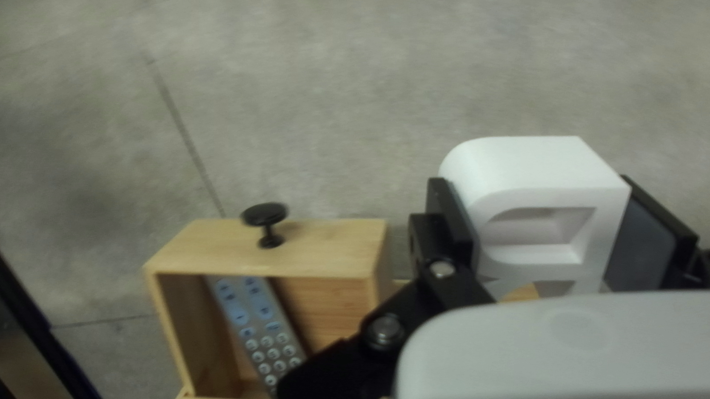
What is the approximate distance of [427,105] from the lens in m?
0.36

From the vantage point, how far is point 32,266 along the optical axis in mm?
554

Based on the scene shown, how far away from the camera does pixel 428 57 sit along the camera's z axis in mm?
346

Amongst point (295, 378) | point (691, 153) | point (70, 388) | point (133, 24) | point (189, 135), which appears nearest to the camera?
point (295, 378)

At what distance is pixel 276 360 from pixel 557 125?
291 millimetres

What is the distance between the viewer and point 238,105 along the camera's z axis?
39.7cm

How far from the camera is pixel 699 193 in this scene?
0.36m

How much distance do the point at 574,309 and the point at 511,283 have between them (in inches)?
2.62

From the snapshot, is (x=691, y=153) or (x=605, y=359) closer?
(x=605, y=359)

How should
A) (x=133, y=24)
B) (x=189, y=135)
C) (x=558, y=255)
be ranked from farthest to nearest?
(x=189, y=135)
(x=133, y=24)
(x=558, y=255)

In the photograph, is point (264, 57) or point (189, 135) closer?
point (264, 57)

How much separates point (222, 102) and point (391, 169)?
157mm

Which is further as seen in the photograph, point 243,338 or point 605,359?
point 243,338

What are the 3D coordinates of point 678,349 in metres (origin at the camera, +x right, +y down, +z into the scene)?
(0.051, 0.024, 0.071)

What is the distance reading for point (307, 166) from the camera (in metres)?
0.41

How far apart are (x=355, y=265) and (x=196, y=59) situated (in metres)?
0.23

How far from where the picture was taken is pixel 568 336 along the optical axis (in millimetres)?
75

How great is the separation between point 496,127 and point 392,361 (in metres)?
0.30

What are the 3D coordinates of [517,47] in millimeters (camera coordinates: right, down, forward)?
(118, -110, 330)

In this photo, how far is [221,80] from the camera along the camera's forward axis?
388 mm

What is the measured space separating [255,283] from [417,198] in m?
0.16

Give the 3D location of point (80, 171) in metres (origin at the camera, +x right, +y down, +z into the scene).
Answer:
(-0.276, -0.028, 0.466)

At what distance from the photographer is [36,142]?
459 mm
